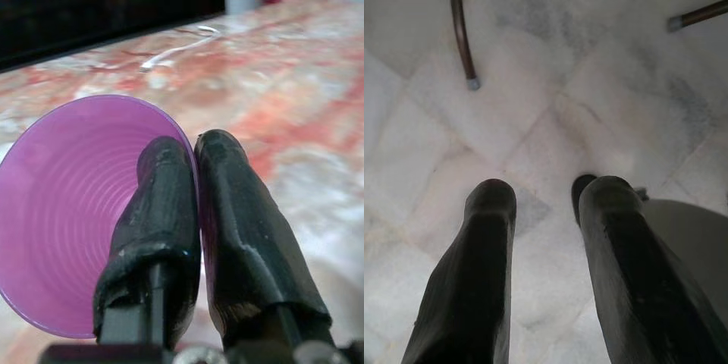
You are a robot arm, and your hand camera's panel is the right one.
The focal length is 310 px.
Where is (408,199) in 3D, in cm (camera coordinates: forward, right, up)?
(61.7, -28.2, -3.6)

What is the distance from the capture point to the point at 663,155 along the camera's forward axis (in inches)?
23.39

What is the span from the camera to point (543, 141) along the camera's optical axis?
59.8 cm

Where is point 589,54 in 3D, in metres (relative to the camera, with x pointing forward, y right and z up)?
(0.584, 0.082, 0.239)

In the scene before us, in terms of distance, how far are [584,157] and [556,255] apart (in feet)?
0.659

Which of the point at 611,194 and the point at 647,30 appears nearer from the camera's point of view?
the point at 611,194

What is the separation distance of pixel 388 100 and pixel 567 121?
0.360 m

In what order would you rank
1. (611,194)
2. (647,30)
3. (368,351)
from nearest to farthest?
1. (611,194)
2. (647,30)
3. (368,351)

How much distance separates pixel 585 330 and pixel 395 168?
50.4 centimetres

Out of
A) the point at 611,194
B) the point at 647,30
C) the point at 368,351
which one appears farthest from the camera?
the point at 368,351

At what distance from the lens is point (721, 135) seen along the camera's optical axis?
1.930 feet

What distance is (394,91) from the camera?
60.0 cm

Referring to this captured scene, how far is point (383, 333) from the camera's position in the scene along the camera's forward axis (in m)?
0.642

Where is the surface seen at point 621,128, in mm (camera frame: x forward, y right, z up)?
(592, 142, 101)

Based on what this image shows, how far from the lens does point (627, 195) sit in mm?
87

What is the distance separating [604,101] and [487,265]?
56.8cm

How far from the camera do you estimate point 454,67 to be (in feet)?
1.941

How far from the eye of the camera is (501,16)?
58.3 centimetres

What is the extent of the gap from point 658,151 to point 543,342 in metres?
0.441

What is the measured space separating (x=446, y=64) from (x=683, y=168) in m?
0.497

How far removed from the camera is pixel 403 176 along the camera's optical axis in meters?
0.614

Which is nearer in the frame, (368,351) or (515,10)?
(515,10)

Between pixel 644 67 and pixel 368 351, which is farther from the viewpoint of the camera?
pixel 368 351
